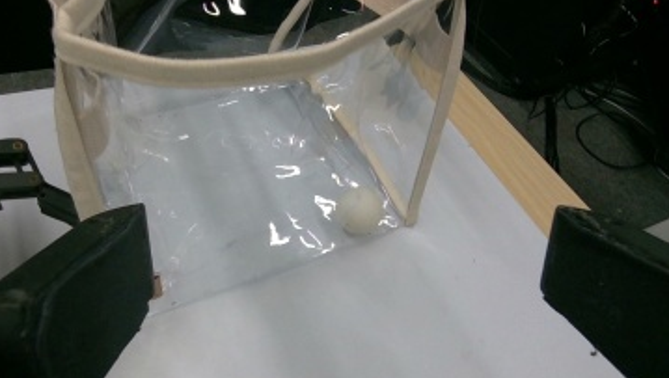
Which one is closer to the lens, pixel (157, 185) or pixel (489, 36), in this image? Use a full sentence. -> Of pixel (157, 185) and pixel (489, 36), the one in front from the camera's view is pixel (157, 185).
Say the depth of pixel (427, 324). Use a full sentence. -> The z-distance from the camera to pixel (427, 324) is 12.5 inches.
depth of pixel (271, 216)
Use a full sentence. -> The estimated depth of pixel (271, 216) from the camera is 13.8 inches.
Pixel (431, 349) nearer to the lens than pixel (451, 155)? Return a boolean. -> True
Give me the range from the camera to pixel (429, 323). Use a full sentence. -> Pixel (429, 323) lies at roughly 12.5 inches from the camera.
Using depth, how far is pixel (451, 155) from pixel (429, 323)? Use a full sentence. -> In the real scene, pixel (451, 155) and pixel (429, 323) are separated by 7.4 inches, point to point.
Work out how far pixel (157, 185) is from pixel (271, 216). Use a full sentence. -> The Euclidean distance from pixel (157, 185) to pixel (271, 216) measures 4.1 inches.
